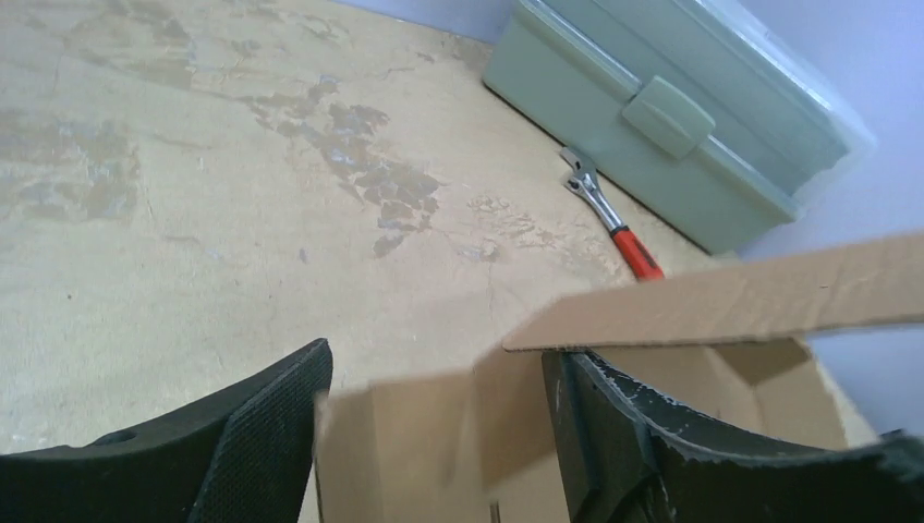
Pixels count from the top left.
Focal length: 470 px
[request] I want a half-size crop that excludes the part of the box near <675, 321>. Which half do I discard, left or right?
[reply] Right
[request] In which direction, right or left, would the box near <675, 321> travel across the frame if it were brought toward the middle?
[reply] Left
